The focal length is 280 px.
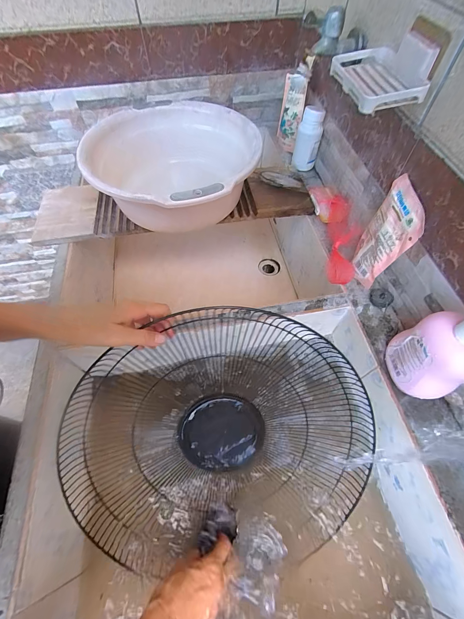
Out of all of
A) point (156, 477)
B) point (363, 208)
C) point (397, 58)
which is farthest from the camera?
point (363, 208)

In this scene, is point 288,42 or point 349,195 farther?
point 288,42

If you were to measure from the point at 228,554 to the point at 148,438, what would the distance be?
0.195 metres

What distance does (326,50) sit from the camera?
44.2 centimetres

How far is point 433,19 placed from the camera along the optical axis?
1.034ft

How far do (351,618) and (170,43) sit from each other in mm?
1065

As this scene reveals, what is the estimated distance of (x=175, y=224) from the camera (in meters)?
0.505

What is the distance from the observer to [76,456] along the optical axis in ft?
1.269

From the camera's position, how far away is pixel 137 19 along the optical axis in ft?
1.908

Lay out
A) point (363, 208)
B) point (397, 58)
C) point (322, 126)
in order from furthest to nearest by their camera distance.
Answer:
point (322, 126)
point (363, 208)
point (397, 58)

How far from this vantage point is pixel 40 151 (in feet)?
2.439

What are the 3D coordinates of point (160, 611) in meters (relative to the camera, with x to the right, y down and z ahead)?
(-0.079, 0.332, 0.304)

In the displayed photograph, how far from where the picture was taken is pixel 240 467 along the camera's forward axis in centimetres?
44.5

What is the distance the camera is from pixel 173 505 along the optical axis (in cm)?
44.0

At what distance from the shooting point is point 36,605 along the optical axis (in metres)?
0.313

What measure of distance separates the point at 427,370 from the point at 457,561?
215 mm

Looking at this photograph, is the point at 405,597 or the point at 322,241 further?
the point at 322,241

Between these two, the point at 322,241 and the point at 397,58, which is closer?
the point at 397,58

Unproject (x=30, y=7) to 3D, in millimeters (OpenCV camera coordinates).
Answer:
(-386, -579, 530)

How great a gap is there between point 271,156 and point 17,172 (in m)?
0.700

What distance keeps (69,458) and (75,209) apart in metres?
0.468

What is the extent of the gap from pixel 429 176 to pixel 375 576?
549 millimetres

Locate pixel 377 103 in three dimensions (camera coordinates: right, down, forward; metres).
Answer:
(0.172, -0.244, 0.328)
